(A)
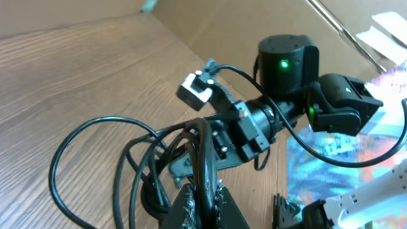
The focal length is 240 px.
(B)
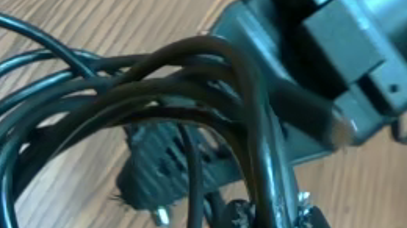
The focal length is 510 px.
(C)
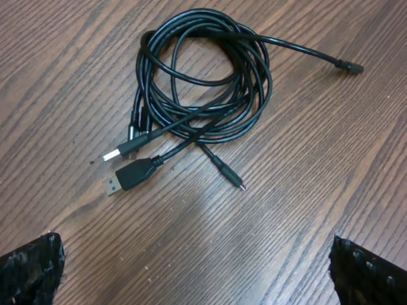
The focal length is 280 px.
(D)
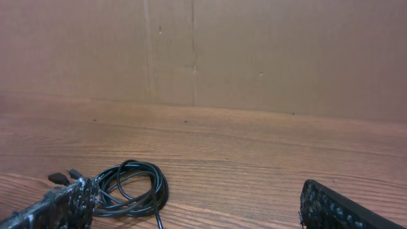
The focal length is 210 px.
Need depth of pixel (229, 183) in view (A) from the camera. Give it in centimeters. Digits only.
63.3
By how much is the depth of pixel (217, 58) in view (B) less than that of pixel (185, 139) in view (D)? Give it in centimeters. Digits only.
35.4
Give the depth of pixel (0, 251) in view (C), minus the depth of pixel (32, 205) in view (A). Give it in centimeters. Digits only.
-11.6
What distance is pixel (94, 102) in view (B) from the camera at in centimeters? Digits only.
15.2
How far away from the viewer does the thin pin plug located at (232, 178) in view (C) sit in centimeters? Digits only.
24.6
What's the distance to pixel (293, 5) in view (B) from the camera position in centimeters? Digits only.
17.6
